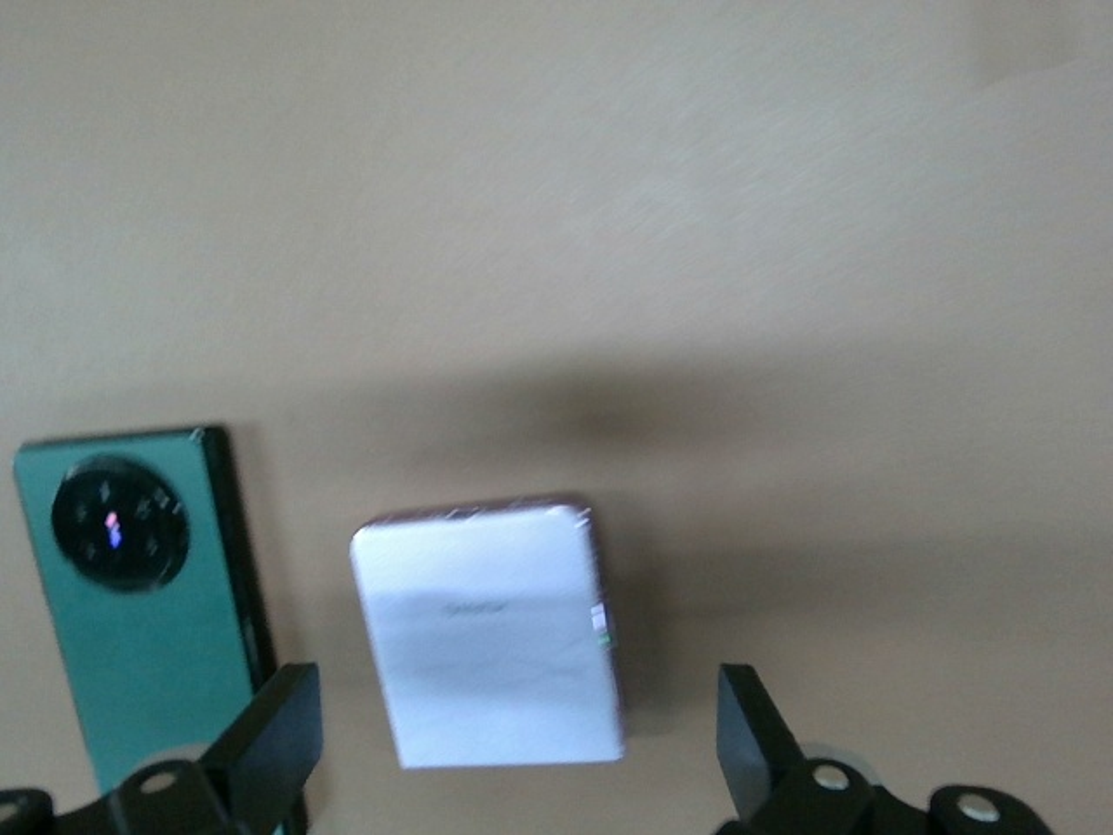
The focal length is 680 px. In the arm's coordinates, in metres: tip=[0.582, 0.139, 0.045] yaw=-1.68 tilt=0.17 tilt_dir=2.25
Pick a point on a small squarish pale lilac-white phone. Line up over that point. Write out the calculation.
Small squarish pale lilac-white phone: at (486, 630)
Where the gripper would land: (543, 605)
Gap right in the picture ≈ -0.018 m
Gap up in the picture ≈ -0.009 m
Picture right, in the arm's axes = (cos(yaw), sin(yaw)) = (cos(-1.68), sin(-1.68)) = (-0.109, -0.994)
Picture up, in the arm's axes = (-sin(yaw), cos(yaw)) = (0.994, -0.109)
Move = gap right × picture right + gap up × picture up = -0.018 × (-0.109, -0.994) + (-0.009) × (0.994, -0.109) = (-0.007, 0.019) m
New position = tip + move = (0.582, 0.139) + (-0.007, 0.019) = (0.575, 0.158) m
Distance to move = √((-0.007)² + 0.019²) = 0.02025 m
Lined up before the move (within 0.02 m)? 0.02025 ≥ 0.02, so no
